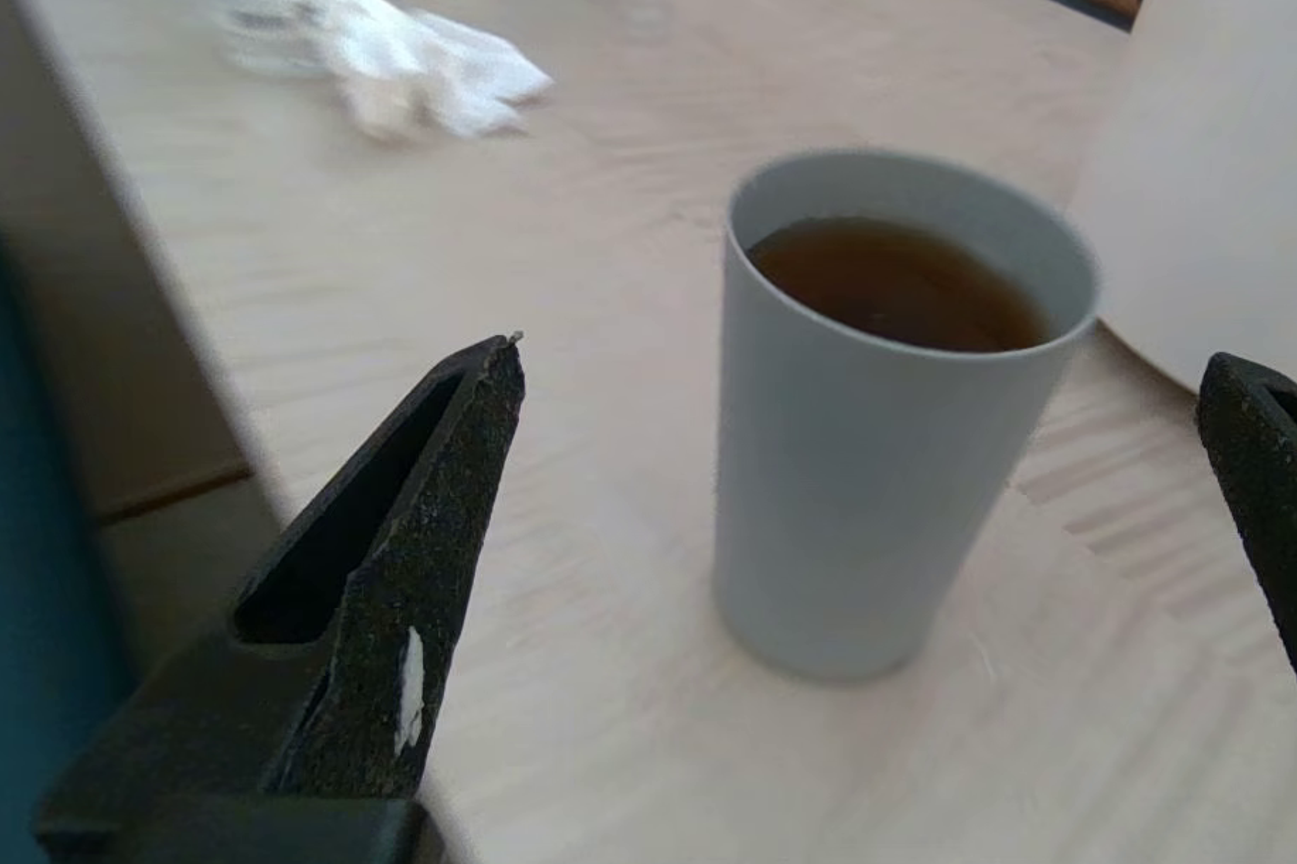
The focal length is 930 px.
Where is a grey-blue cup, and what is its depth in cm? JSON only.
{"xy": [876, 422], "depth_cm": 18.0}
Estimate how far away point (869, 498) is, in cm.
19.6
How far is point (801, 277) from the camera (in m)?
0.213
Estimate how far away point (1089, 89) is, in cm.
61.3
